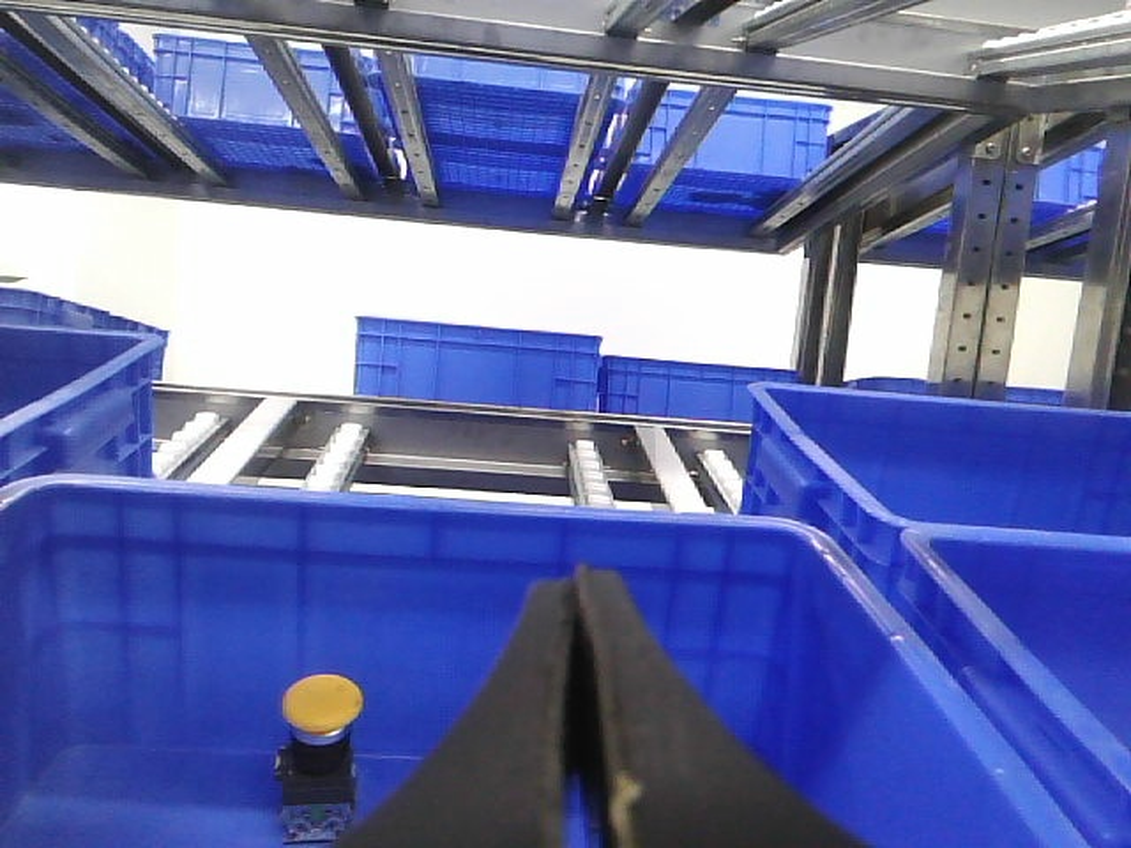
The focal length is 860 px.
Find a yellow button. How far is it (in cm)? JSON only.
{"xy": [322, 705], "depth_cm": 41.1}
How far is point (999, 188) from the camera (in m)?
1.064
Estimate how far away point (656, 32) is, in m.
0.834
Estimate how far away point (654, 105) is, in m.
1.091
